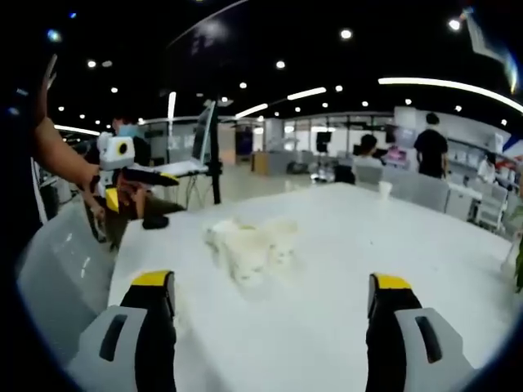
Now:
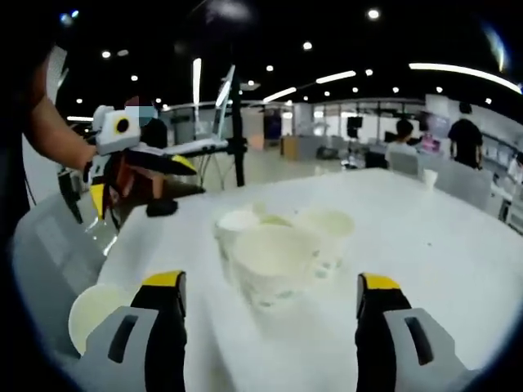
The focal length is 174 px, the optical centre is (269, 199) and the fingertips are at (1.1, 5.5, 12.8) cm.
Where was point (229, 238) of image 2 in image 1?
[218, 244]
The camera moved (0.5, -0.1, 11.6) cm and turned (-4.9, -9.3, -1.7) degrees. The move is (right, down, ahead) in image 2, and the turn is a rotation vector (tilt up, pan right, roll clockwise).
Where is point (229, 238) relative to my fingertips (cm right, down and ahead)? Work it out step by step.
In image 1: (218, 244)
Lens distortion: too large to triangulate
Estimated depth ≈ 19.0 cm
Right of the camera ≈ -4.5 cm
Down from the camera ≈ 4.4 cm
Offset = (right, down, depth) - fingertips = (-4.5, 4.4, 19.0) - (1.1, 5.5, 12.8) = (-5.6, -1.1, 6.2) cm
Would closing now pinch that exact spot? no
